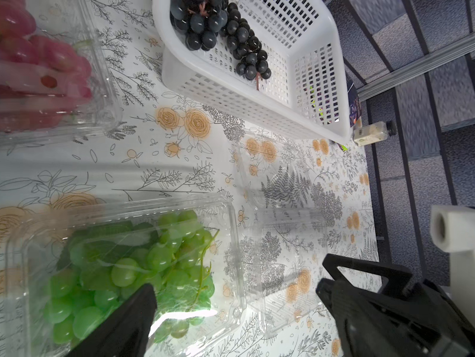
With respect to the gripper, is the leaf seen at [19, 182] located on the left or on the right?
left
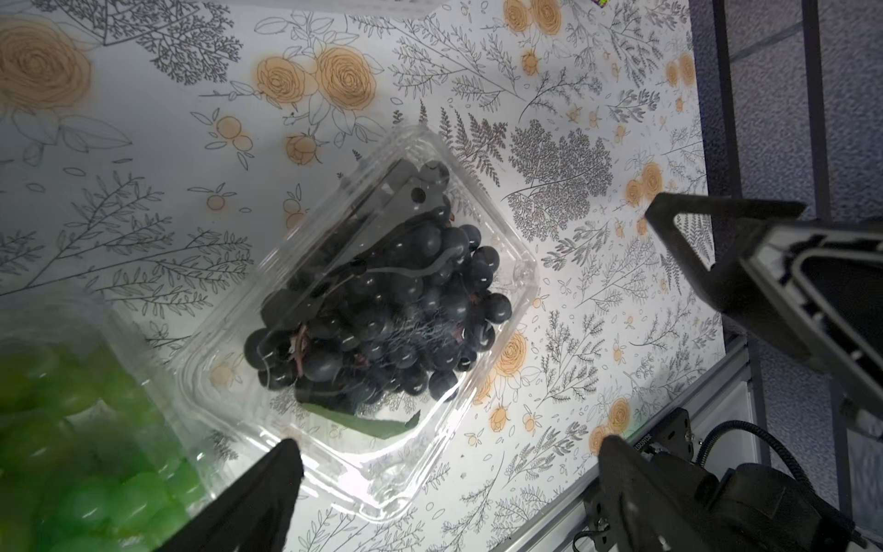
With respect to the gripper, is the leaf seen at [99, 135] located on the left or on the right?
left
